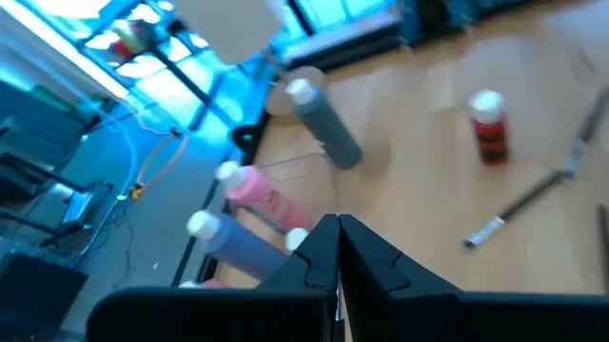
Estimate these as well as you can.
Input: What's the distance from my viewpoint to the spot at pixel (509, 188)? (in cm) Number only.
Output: 35.3
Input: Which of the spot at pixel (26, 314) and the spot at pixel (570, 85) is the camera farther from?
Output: spot at pixel (26, 314)
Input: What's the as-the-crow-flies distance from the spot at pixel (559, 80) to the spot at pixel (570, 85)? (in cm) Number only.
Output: 1.7
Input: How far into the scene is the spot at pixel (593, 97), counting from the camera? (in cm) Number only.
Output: 36.2
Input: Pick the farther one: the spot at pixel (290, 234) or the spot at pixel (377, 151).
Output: spot at pixel (377, 151)
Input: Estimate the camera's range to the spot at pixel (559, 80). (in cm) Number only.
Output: 39.6
